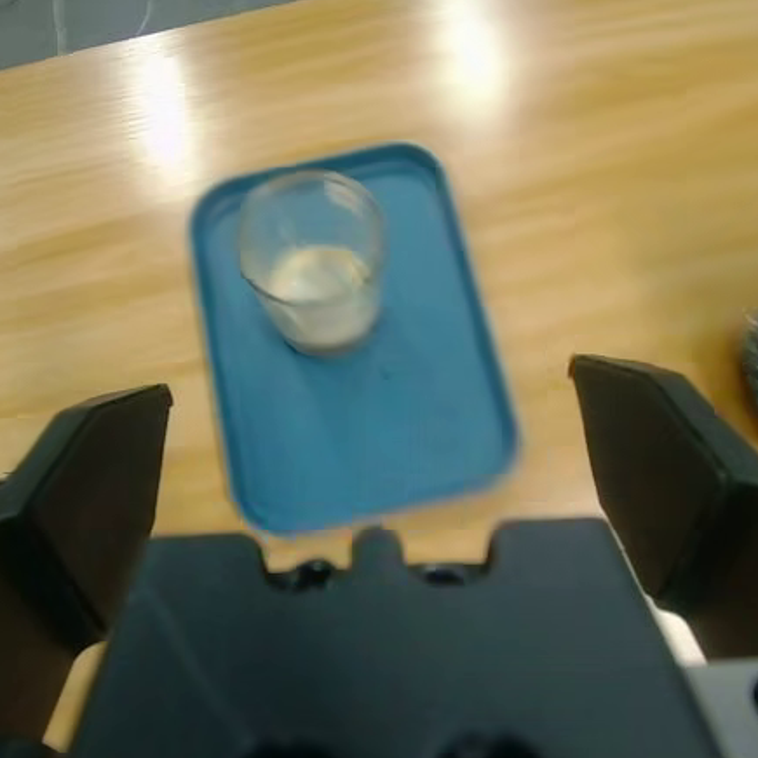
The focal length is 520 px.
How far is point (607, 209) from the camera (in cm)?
33.4
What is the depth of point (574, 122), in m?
0.348
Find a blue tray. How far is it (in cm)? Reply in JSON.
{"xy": [384, 426], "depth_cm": 31.1}
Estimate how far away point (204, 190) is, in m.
0.350
